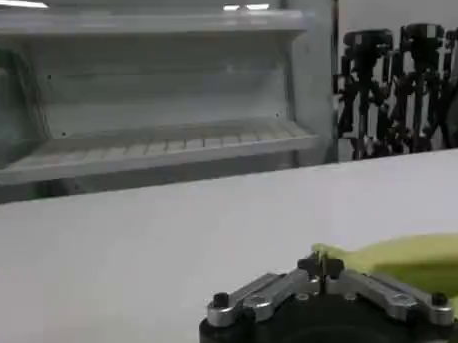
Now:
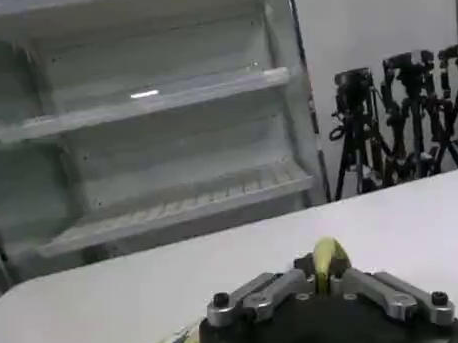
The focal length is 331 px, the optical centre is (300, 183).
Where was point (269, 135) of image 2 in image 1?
[267, 86]
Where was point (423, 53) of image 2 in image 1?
[438, 28]
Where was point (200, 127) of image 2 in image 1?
[192, 64]
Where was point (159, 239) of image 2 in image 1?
[131, 183]
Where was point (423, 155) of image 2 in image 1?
[419, 132]
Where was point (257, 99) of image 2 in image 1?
[259, 44]
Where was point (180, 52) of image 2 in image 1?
out of view
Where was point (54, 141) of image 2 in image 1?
[11, 48]
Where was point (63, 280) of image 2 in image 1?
[56, 207]
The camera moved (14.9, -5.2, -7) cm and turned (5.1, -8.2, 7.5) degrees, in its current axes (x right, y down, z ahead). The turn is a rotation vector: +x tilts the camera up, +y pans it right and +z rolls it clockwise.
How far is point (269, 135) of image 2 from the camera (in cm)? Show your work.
Same point in image 1: (267, 86)
Lens distortion: small
With the camera's turn undone = (267, 86) rotated by (-5.1, 8.2, -7.5) degrees = (304, 120)
Disparity in x = 304 - 269 = 35 px
Pixels from centre = 304 - 300 = 4 px
Depth = (focal length * move right - pixels from centre * move ahead) / disparity = (331 * 14.9 - 4 * (-7)) / 35 = (4931.9 - (-28)) / 35 = 4959.9 / 35 = 141.7 cm
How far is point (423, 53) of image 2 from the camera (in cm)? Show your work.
Same point in image 1: (438, 28)
Lens distortion: small
With the camera's turn undone = (438, 28) rotated by (-5.1, 8.2, -7.5) degrees = (469, 34)
Disparity in x = 469 - 423 = 46 px
Pixels from centre = 469 - 300 = 169 px
Depth = (focal length * move right - pixels from centre * move ahead) / disparity = (331 * 14.9 - 169 * (-7)) / 46 = (4931.9 - (-1183)) / 46 = 6114.9 / 46 = 132.9 cm
